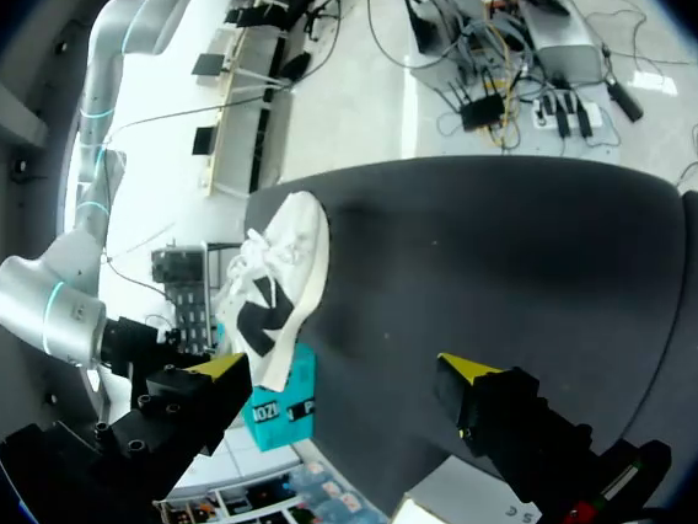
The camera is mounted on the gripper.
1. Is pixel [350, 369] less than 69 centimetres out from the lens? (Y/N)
Y
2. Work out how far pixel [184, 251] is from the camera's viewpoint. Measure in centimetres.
I'd say 239.9 centimetres.
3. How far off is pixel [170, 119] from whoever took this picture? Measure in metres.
Roughly 2.244 metres.
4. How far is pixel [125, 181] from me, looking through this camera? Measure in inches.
About 82.1 inches from the camera.
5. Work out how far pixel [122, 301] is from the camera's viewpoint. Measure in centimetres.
The camera is 223.2 centimetres from pixel [122, 301].
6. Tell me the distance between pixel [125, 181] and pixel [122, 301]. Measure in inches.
My estimate is 57.1 inches.
